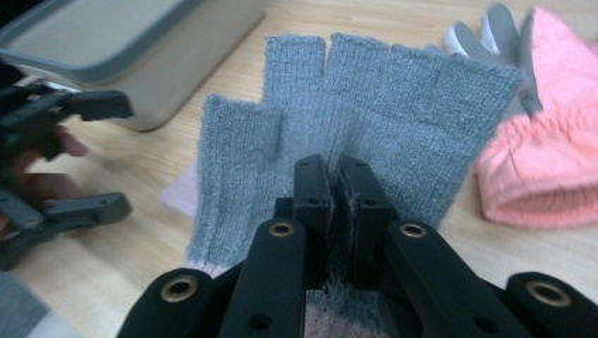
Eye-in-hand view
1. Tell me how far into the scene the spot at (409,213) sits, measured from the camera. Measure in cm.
12cm
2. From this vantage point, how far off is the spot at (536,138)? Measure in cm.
18cm
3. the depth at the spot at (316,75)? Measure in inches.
5in
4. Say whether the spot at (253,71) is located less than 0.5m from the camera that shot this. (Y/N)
Y
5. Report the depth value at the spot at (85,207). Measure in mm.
174mm
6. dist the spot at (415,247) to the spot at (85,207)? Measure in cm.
18cm
